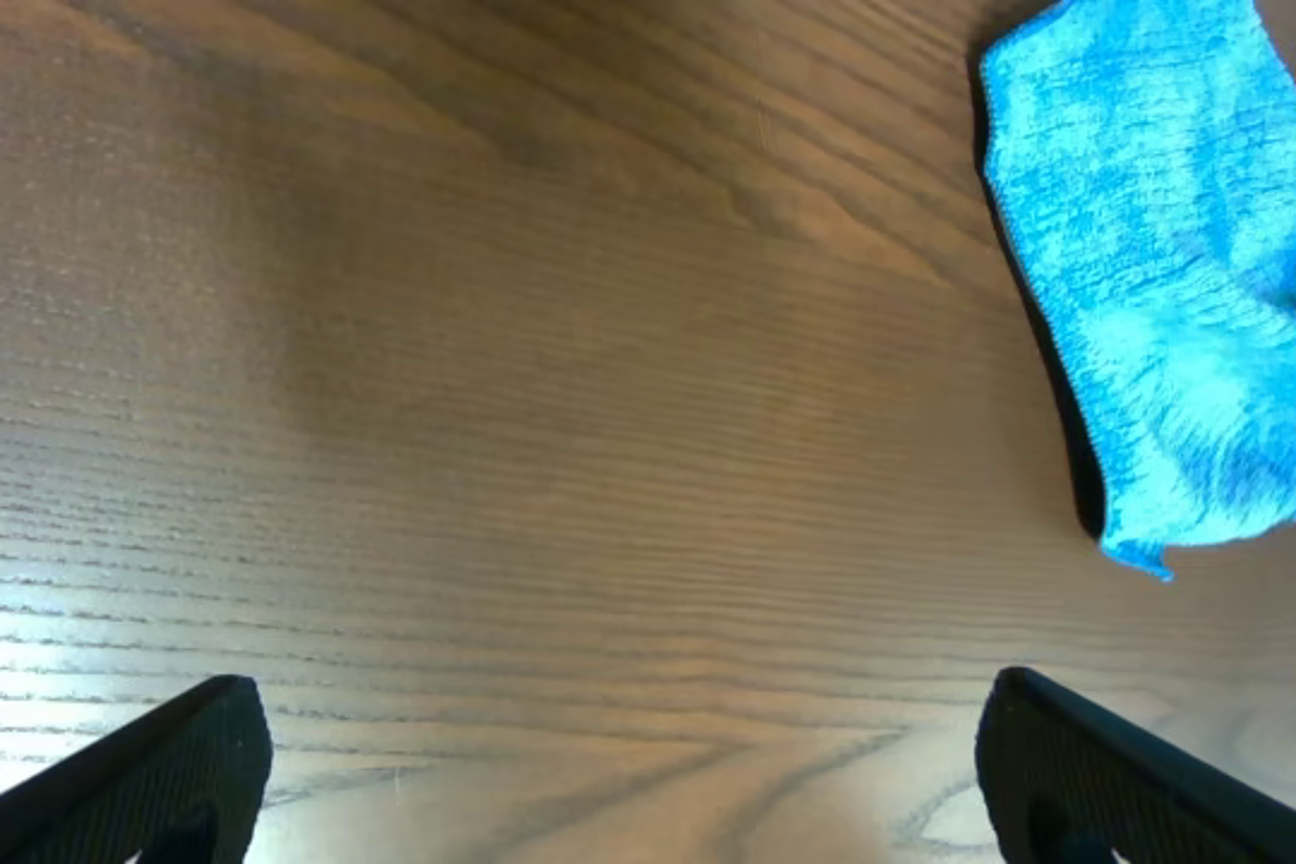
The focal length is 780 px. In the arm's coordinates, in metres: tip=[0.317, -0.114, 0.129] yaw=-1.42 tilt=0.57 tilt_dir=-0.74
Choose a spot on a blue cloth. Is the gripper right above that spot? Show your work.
Blue cloth: pixel (1170, 190)
Going straight down, the gripper lands at: (384, 505)
Offset right in the image: about 0.332 m
Offset up in the image: about 0.115 m
Image right, in the arm's axes = (cos(yaw), sin(yaw)) = (cos(-1.42), sin(-1.42)) = (0.150, -0.989)
Image up, in the arm's axes = (-sin(yaw), cos(yaw)) = (0.989, 0.150)
Move = offset right * image right + offset up * image up = 0.332 * (0.150, -0.989) + 0.115 * (0.989, 0.150) = (0.164, -0.311) m
Target = tip + move = (0.317, -0.114) + (0.164, -0.311) = (0.481, -0.425) m
Length of the move = sqrt(0.164^2 + (-0.311)^2) = 0.352 m
Lined up (within 0.02 m)? 0.352 >= 0.02, so no
